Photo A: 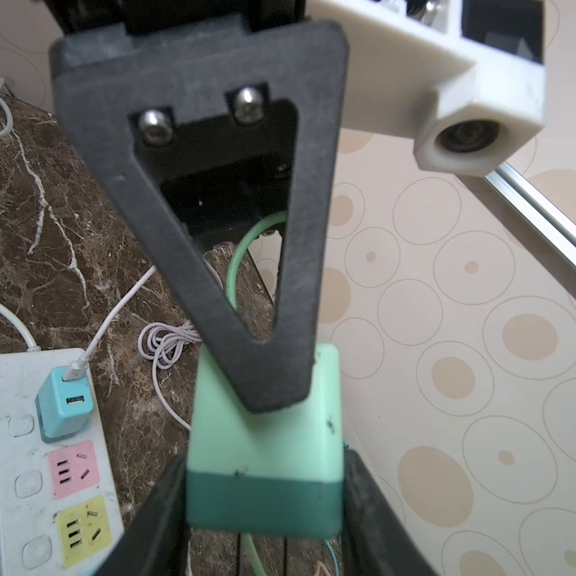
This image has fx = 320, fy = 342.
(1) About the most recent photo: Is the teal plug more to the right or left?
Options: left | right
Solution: left
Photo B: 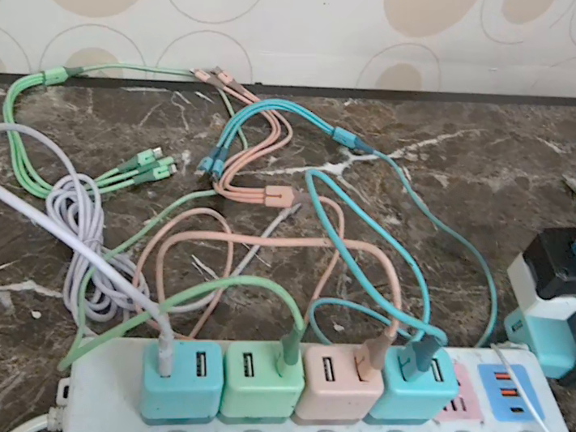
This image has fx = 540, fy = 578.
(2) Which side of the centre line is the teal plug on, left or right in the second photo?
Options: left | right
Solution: right
